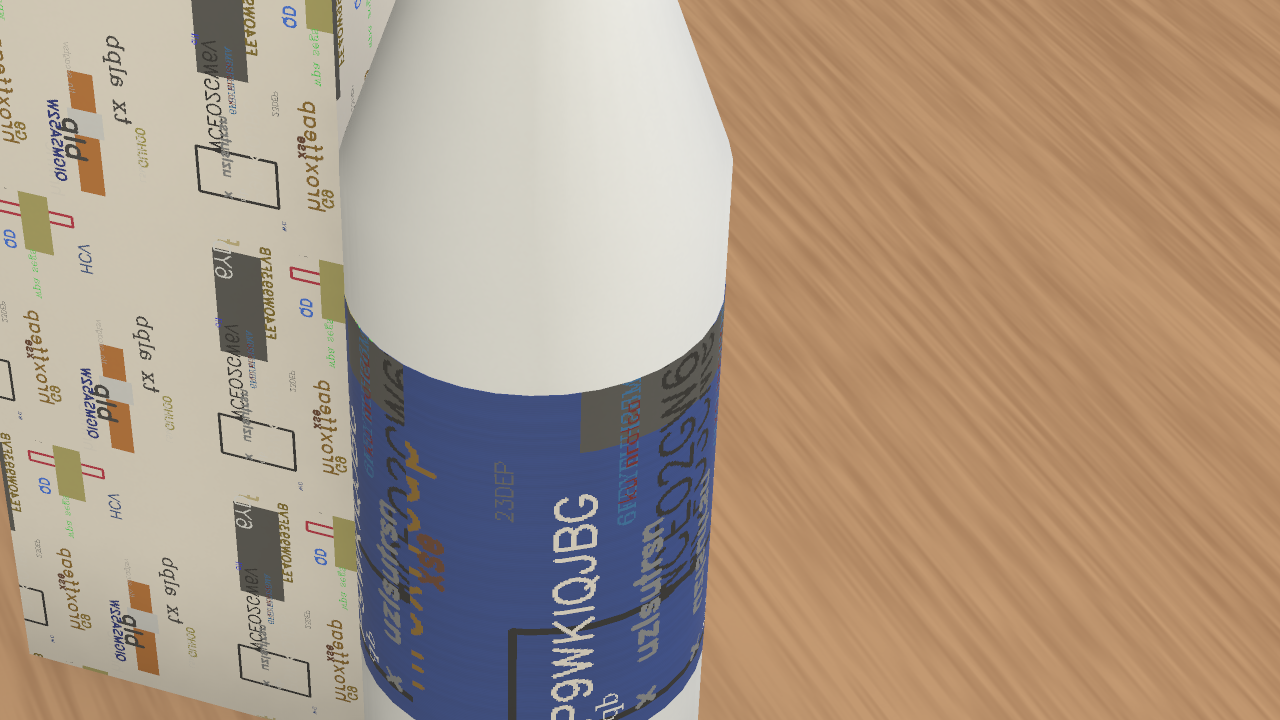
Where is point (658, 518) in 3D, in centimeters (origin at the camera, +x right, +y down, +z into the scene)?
(0.3, 2.5, 41.3)

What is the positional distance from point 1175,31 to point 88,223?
37.0 cm

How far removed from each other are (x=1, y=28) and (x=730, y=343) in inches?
8.65

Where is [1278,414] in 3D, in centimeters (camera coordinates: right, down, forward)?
(14.1, 1.2, 57.6)

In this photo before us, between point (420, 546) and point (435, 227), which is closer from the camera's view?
point (435, 227)

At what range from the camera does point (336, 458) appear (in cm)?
44.5

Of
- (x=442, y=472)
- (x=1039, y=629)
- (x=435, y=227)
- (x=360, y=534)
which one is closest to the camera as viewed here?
(x=435, y=227)

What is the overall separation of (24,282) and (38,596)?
0.246ft

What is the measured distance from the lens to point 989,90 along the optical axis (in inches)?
26.81

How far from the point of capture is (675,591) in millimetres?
427

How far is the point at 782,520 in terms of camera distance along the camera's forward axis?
543 millimetres

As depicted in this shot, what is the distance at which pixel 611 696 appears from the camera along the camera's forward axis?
430 mm

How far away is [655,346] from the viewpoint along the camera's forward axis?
1.280 feet

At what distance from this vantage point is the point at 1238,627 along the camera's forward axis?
52.1cm

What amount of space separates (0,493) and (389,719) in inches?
5.35

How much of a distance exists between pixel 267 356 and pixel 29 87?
0.193 ft

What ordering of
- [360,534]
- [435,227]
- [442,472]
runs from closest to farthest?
[435,227]
[442,472]
[360,534]

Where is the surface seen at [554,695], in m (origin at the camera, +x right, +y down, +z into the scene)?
(-0.014, 0.055, 0.426)

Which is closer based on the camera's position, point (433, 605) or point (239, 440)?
point (433, 605)

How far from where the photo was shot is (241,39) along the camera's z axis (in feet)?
1.312

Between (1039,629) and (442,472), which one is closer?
(442,472)

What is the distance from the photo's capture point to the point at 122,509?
47.1cm
